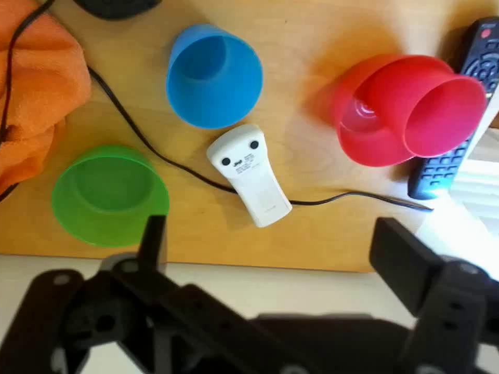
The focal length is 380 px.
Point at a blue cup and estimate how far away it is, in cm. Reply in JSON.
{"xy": [215, 69], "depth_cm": 37.6}
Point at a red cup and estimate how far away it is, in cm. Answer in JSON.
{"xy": [416, 84], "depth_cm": 34.2}
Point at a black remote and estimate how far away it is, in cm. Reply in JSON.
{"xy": [495, 31], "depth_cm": 36.8}
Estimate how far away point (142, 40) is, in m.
0.353
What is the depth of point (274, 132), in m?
0.429
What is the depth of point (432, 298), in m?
0.093
